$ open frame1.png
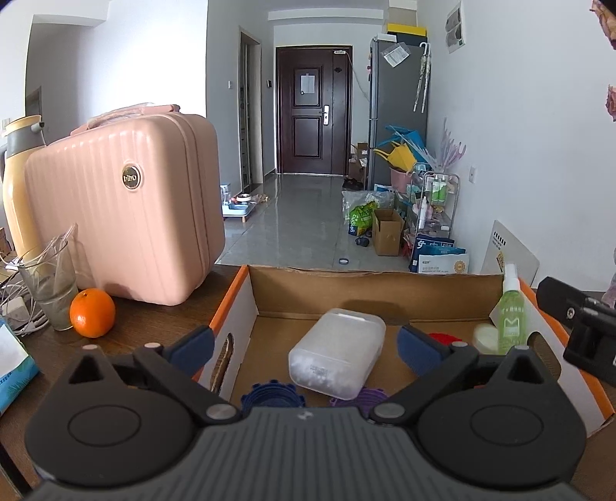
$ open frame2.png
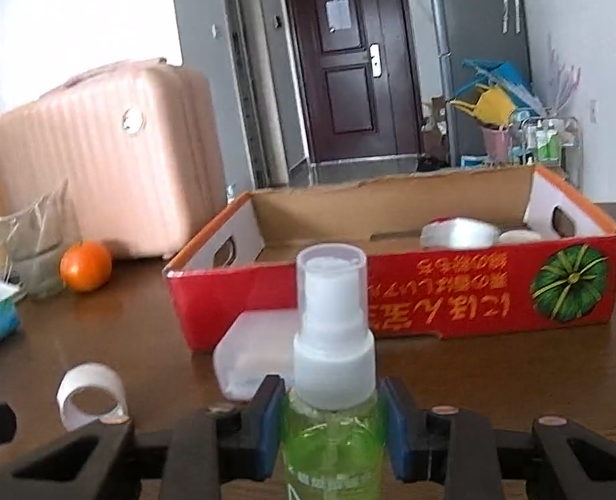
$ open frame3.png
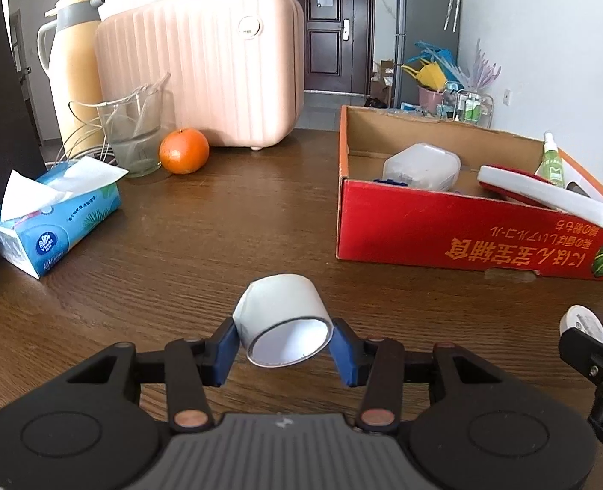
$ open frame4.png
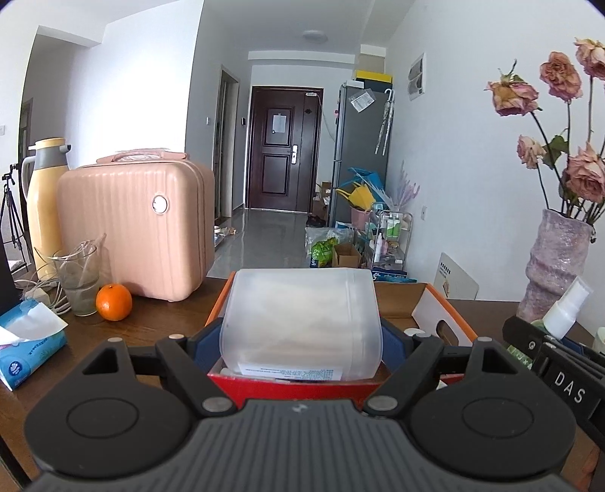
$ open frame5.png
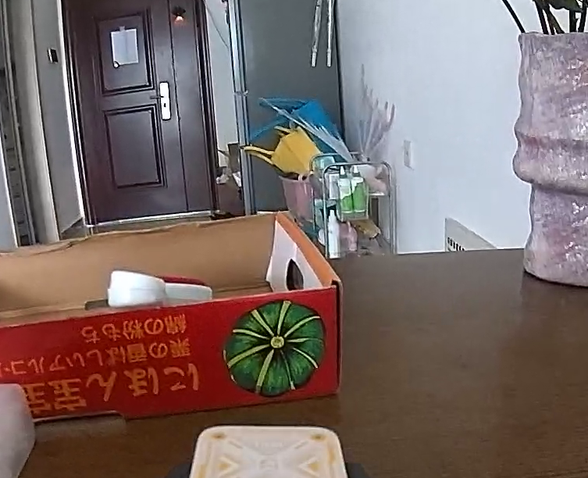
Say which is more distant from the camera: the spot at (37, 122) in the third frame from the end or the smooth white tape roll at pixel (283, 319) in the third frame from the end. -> the spot at (37, 122) in the third frame from the end
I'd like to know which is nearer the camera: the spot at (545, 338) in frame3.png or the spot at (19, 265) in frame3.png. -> Going with the spot at (545, 338) in frame3.png.
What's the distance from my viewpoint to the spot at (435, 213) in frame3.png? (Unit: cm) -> About 20.8 cm.
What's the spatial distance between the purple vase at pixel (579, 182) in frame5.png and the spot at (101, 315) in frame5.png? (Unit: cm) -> 41.2 cm or so.
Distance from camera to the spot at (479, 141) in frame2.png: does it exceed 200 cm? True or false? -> true
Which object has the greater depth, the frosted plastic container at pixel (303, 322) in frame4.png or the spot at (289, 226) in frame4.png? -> The spot at (289, 226) in frame4.png sits farther back.
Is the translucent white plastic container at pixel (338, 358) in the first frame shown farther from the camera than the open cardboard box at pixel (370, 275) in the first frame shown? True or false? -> false
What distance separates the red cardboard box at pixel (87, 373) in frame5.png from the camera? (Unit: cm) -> The red cardboard box at pixel (87, 373) in frame5.png sits about 30.7 cm away.
